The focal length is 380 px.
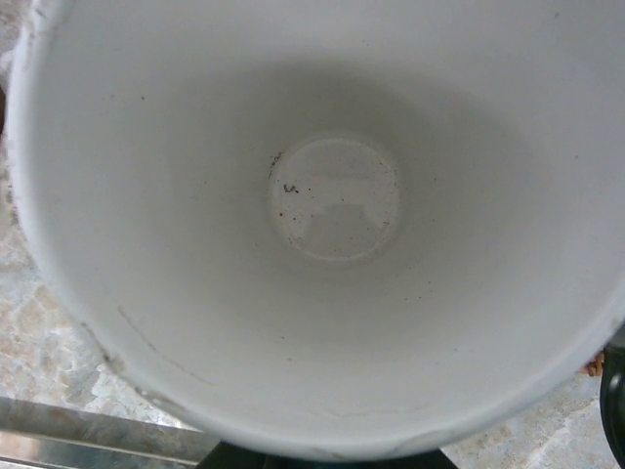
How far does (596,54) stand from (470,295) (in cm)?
4.5

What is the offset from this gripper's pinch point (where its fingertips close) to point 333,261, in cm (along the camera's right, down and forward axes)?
(0.5, -2.4, 5.5)

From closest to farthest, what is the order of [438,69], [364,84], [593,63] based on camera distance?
1. [593,63]
2. [438,69]
3. [364,84]

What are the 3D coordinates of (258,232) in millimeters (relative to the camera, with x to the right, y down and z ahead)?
(-19, -1, 124)

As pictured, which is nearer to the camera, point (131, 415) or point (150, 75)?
point (150, 75)

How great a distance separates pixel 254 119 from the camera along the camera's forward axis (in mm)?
109

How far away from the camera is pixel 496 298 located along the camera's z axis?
6.7cm

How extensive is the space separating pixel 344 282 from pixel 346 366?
60mm

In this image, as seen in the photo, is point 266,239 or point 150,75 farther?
point 266,239

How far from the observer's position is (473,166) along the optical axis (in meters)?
0.10

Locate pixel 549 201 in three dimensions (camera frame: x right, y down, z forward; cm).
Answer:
(4.3, -0.6, 7.0)

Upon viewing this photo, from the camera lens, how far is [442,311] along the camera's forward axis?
74 millimetres

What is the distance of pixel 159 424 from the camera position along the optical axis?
16.9 centimetres

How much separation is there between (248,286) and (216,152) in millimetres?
36

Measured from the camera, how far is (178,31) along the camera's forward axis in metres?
0.07

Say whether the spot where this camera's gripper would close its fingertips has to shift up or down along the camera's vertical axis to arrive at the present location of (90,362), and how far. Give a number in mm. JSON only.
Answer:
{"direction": "down", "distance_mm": 23}

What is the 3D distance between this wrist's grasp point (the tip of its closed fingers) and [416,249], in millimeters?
48

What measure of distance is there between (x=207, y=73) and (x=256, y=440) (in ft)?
0.23

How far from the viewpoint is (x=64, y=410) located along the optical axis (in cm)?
17.1

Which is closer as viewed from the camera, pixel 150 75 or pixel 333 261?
pixel 150 75

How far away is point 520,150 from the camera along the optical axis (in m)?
0.08

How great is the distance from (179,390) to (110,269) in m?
0.02

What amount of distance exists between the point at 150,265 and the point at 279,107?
0.233ft

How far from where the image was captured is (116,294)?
0.172ft

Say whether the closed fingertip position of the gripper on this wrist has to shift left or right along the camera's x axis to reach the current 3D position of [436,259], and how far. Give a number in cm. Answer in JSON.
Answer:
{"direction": "right", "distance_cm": 2.9}

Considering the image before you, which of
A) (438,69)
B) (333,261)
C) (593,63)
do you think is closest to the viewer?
(593,63)

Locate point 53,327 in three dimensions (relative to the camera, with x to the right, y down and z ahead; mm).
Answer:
(-120, 42, 173)
